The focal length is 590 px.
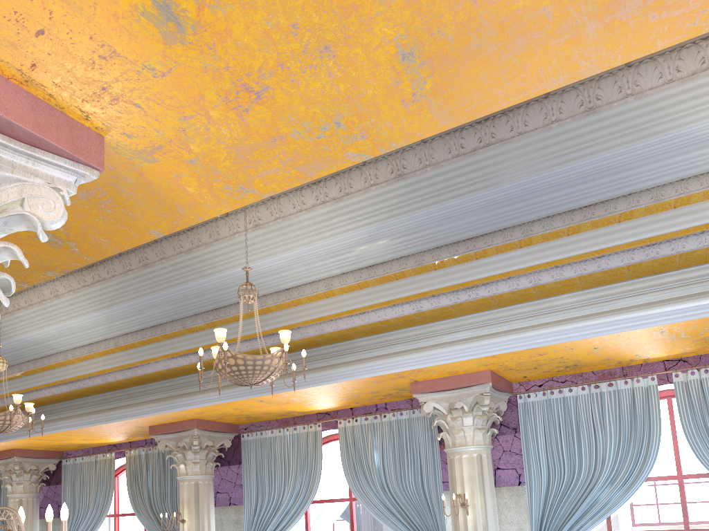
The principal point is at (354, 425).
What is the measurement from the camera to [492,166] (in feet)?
17.1

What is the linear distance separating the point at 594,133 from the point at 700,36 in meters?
0.88

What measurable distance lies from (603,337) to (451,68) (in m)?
4.40

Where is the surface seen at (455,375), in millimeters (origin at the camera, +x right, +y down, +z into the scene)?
(1245, -614, 7331)

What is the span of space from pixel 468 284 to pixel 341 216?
1462mm

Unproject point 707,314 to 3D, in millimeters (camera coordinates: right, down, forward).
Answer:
(3248, -1018, 5460)

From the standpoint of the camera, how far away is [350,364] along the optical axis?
7200mm

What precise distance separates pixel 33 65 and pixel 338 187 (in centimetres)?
409

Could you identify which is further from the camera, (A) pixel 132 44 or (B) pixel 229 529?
(B) pixel 229 529

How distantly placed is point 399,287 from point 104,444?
313 inches

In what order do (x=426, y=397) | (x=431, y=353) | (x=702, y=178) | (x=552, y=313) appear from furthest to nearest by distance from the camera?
(x=426, y=397), (x=431, y=353), (x=552, y=313), (x=702, y=178)

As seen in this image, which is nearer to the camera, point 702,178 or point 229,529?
point 702,178

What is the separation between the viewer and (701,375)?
691 centimetres

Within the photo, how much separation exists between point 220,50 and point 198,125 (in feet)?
1.37

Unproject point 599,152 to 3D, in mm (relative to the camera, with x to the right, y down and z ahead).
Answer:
(2012, -2241, 4875)

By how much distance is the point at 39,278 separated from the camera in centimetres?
372

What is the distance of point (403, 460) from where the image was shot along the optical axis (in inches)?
342

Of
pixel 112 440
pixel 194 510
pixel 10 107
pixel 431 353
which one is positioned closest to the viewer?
pixel 10 107

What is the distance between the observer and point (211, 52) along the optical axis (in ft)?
6.53

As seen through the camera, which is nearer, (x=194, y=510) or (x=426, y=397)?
(x=426, y=397)

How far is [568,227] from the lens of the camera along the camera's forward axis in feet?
17.7

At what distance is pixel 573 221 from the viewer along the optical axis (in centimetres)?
537

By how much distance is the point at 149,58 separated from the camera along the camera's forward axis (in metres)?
2.00
